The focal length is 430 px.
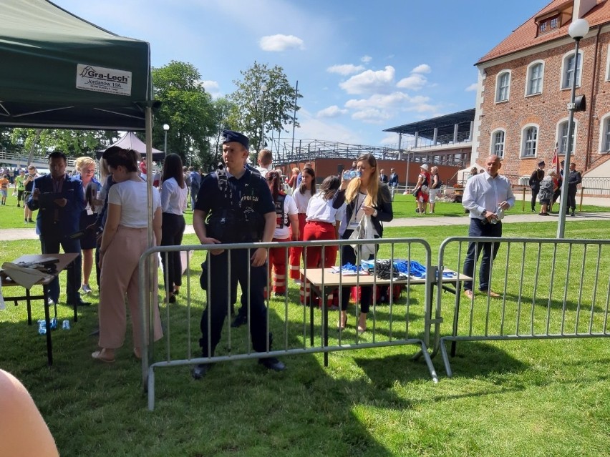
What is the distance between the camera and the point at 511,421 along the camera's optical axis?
118 inches

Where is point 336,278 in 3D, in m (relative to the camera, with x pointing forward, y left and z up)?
(4.01, -0.30, -0.47)

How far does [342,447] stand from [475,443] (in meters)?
0.85

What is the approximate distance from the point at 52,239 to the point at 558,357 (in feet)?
19.1

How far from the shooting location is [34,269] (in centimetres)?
383

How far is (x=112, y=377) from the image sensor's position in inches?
142

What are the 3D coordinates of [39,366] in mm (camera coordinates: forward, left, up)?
(3807, 2349, -1220)

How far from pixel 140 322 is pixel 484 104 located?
3161cm

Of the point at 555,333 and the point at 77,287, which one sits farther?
the point at 77,287

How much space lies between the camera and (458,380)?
3.64m

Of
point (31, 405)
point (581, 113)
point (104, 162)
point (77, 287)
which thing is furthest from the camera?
point (581, 113)

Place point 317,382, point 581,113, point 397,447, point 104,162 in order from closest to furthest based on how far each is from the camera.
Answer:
point 397,447 → point 317,382 → point 104,162 → point 581,113

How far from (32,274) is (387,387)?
3176 millimetres

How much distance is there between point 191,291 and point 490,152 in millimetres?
28358

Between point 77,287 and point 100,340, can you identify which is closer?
point 100,340

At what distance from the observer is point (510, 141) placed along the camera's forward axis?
28.2 meters

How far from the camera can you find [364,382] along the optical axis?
11.7ft

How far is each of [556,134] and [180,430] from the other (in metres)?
28.0

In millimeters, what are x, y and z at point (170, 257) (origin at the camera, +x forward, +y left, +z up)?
(5371, 1673, -357)

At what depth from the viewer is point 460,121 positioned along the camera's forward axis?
5403 cm

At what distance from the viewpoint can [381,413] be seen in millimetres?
3072

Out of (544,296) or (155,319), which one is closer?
(155,319)

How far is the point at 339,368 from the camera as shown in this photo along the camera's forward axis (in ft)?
12.6
